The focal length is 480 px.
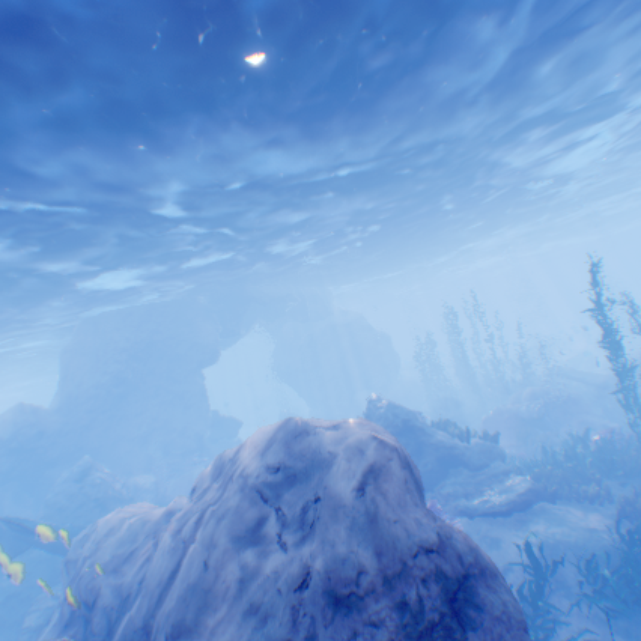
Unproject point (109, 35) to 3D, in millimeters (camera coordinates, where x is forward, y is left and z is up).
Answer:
(8061, 3574, 4811)

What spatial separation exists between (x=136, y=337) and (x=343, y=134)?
63.7 feet

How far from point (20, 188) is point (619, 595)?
17.0 meters

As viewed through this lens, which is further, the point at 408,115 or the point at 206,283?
the point at 206,283

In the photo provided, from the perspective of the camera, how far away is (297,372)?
41325 millimetres

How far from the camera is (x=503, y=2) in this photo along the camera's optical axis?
1021cm

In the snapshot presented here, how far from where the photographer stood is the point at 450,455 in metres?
16.5

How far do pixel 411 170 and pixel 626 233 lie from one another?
68.1 meters

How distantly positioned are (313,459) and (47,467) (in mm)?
22792

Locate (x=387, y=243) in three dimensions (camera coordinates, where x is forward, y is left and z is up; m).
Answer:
(31.23, -4.30, 5.00)

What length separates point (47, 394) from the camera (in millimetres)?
73887

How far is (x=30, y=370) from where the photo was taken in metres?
43.8

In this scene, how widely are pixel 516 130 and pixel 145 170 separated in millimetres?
13154

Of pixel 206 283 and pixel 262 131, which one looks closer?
pixel 262 131

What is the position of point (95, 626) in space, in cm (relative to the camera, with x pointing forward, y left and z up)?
(884, 419, -569)

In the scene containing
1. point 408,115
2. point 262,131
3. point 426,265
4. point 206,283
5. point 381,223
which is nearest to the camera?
point 262,131

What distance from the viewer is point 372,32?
995cm

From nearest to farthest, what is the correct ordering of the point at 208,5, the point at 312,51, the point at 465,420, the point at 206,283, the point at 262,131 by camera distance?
1. the point at 208,5
2. the point at 312,51
3. the point at 262,131
4. the point at 206,283
5. the point at 465,420

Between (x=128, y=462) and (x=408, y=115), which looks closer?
(x=408, y=115)

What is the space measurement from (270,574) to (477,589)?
102 inches

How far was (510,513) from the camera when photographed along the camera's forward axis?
44.5 ft

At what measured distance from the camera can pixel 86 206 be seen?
46.3 ft

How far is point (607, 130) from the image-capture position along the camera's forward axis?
68.0ft
